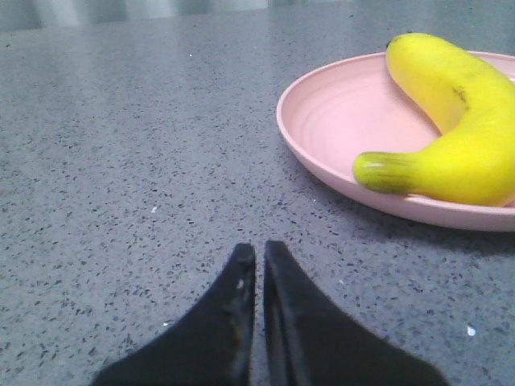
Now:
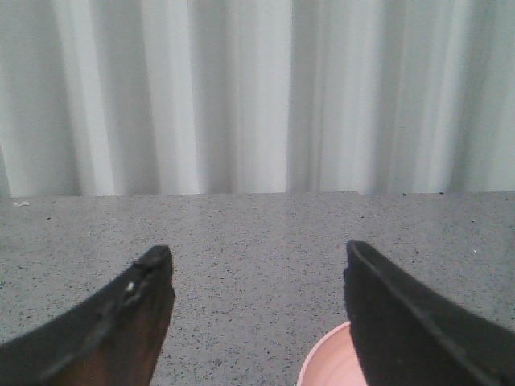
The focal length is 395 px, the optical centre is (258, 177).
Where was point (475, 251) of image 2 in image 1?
[473, 26]
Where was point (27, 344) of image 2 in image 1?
on the gripper
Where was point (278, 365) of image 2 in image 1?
[258, 114]
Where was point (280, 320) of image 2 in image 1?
[261, 88]
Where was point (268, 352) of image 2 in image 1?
[248, 108]
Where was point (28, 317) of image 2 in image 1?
out of view
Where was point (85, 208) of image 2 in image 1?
[47, 36]
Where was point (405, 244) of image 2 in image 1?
[398, 28]
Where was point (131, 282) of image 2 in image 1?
on the gripper
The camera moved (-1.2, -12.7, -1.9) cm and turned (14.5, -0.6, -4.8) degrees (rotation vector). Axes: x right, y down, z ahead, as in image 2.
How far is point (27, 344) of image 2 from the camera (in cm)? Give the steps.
Match in image 1: it moves with the camera, so can't triangulate
Depth by eye ≈ 6.3 cm
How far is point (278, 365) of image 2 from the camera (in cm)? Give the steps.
Match in image 1: (258, 114)
Lens distortion: small
With the camera's turn undone = (258, 114) rotated by (-14.5, 0.6, 4.8) degrees = (263, 215)
Disparity in y = 215 - 365 = -150 px
Pixels from centre = 215 - 177 = 38 px
Depth = (focal length · move down - pixels from centre · move ahead) / disparity = (395 · (-12.7) - 38 · (-1.9)) / (-150) = (-5016.5 - (-72.2)) / (-150) = -4944.3 / (-150) = 33.0 cm
